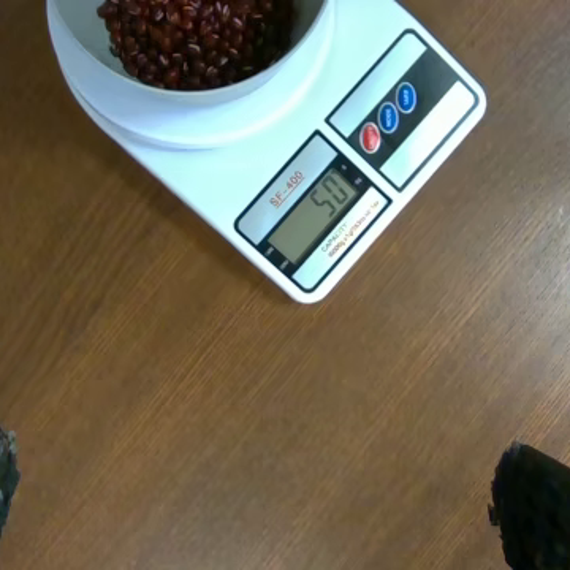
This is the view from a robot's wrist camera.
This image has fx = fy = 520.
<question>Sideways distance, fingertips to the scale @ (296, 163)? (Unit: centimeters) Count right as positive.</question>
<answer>+1.8</answer>
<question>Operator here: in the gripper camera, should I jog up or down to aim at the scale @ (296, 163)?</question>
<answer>up</answer>
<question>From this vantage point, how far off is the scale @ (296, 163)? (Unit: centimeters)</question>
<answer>26.9</answer>
